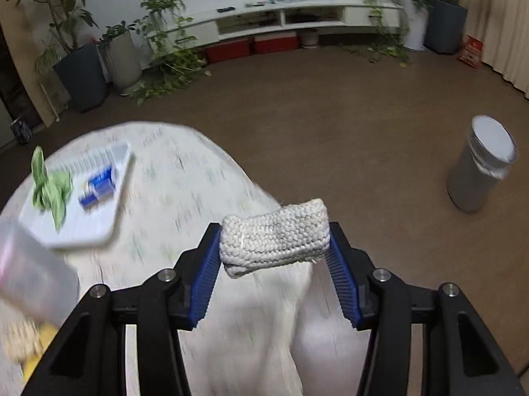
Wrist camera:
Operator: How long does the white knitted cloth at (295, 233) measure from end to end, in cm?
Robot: 4.9cm
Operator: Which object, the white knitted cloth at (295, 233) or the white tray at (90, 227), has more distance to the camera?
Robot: the white tray
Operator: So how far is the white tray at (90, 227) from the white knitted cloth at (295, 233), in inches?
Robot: 13.3in
